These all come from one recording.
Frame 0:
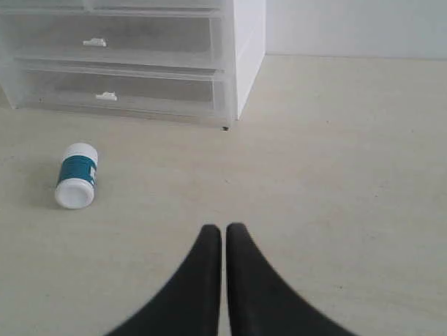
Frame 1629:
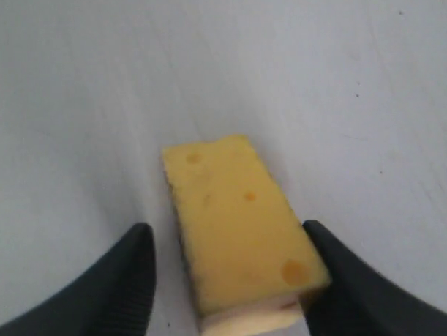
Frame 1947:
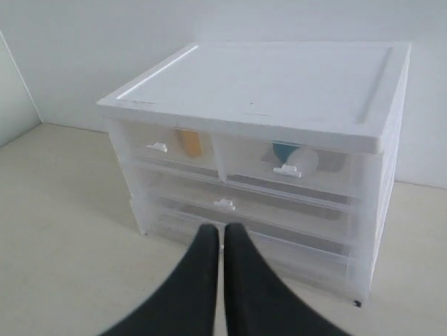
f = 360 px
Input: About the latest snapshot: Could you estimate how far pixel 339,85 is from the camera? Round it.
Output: 16 inches.
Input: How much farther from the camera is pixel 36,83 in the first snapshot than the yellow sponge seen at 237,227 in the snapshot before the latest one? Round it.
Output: 16 inches.
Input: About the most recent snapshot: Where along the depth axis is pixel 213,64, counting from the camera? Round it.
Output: 21 inches.
